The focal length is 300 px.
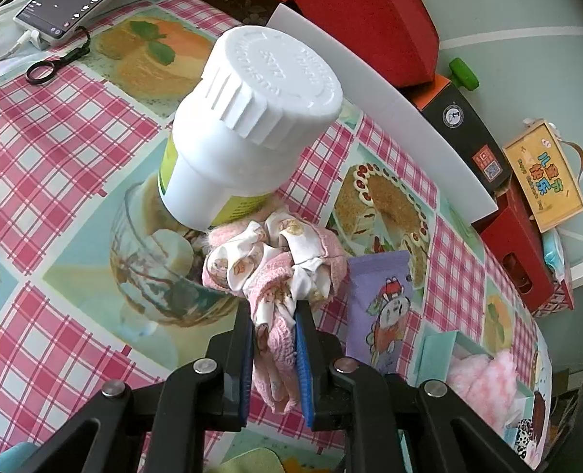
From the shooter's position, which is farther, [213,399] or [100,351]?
[100,351]

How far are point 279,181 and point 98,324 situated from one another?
0.106m

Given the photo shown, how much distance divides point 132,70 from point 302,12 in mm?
228

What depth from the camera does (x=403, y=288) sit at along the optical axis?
162 millimetres

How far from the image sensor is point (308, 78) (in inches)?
3.63

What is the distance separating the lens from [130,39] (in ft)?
0.578

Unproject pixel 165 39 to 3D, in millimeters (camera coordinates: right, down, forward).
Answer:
(-104, -169, 194)

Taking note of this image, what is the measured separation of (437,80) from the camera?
29.7 centimetres

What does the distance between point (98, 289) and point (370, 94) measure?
33.9cm

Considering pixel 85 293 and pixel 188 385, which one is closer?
pixel 188 385

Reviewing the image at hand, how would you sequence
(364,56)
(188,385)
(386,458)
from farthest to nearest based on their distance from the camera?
(364,56) → (188,385) → (386,458)

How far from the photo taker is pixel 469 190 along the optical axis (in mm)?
360

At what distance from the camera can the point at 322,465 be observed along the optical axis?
0.138m

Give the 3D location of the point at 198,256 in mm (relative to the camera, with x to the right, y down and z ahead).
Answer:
(-50, 11, 155)

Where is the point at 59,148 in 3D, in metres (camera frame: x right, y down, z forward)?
(-0.132, -0.051, 0.125)

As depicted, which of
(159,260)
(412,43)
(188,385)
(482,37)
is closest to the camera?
(188,385)

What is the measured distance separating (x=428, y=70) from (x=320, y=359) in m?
0.344

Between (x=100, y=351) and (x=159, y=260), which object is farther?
(x=159, y=260)

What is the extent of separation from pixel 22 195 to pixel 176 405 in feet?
0.453

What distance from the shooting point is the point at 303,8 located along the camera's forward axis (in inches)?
10.95

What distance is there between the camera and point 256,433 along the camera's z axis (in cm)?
13.0

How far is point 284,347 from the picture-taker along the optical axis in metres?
0.105

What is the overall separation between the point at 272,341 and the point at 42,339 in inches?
4.23
